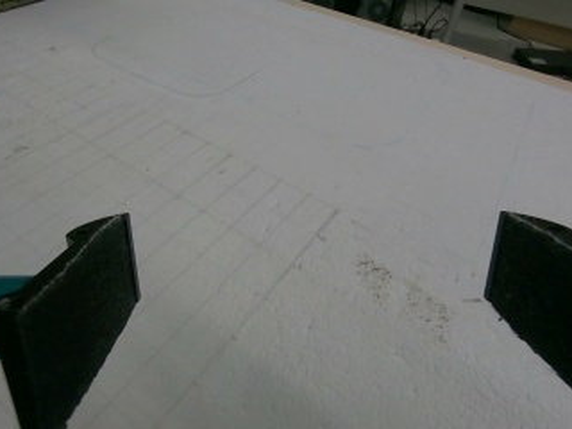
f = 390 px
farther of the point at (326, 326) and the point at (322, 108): point at (322, 108)
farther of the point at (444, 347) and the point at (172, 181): point at (172, 181)
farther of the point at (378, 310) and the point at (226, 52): point at (226, 52)
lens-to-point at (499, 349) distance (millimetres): 173
